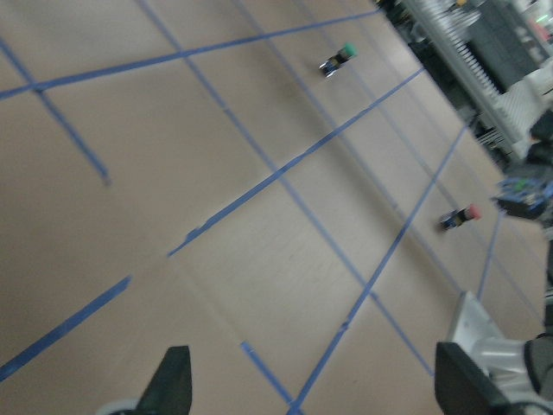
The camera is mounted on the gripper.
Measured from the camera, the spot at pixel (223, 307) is 51 cm away.
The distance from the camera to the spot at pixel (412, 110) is 128 cm.
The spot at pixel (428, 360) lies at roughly 73 cm from the camera.
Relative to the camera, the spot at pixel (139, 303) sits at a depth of 44 cm.
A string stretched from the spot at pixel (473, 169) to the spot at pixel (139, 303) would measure 129 cm.
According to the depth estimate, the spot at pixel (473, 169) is 140 cm from the camera.
